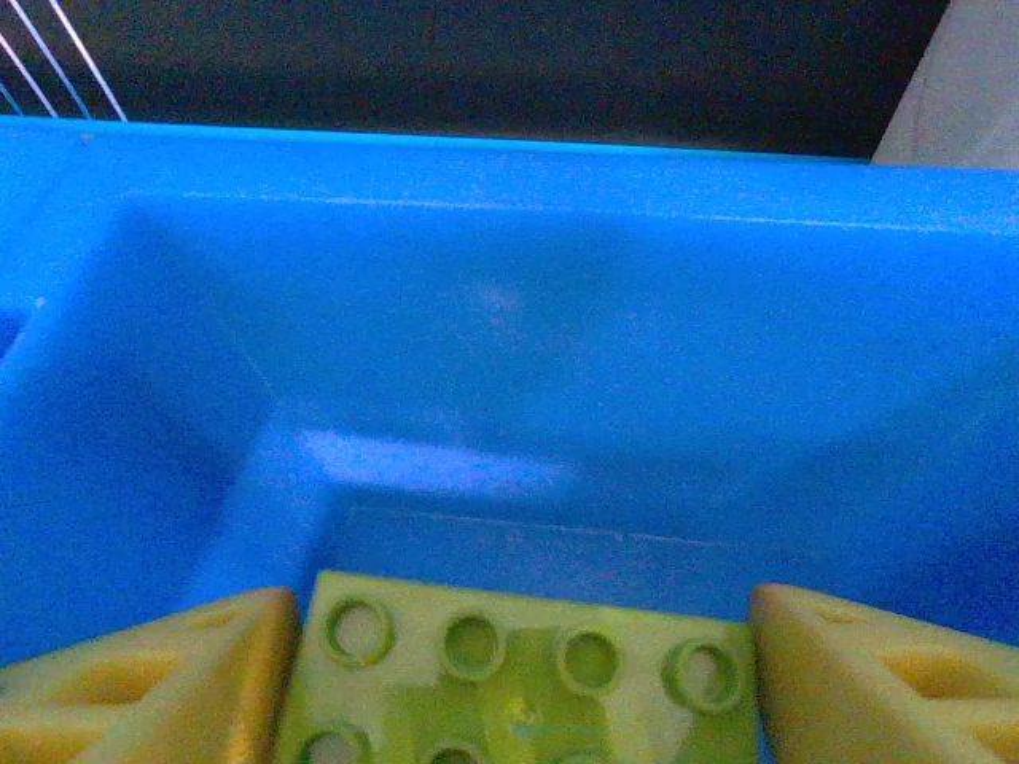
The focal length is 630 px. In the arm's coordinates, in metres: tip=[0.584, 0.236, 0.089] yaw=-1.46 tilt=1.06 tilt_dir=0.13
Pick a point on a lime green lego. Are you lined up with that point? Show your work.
Lime green lego: at (518, 677)
Spot straight below the gripper: (521, 619)
Error right in the image ≈ 0.000 m
Error up in the image ≈ -0.009 m
Image right, in the arm's axes = (cos(yaw), sin(yaw)) = (cos(-1.46), sin(-1.46)) = (0.111, -0.994)
Image up, in the arm's axes = (-sin(yaw), cos(yaw)) = (0.994, 0.111)
Move = error right · image right + error up · image up = 0.000 · (0.111, -0.994) + (-0.009) · (0.994, 0.111) = (-0.009, -0.001) m
Goal = tip + move = (0.584, 0.236) + (-0.009, -0.001) = (0.575, 0.235) m
Distance to move = √((-0.009)² + (-0.001)²) = 0.009 m
Lined up (within 0.02 m)? 0.009 < 0.02, so yes
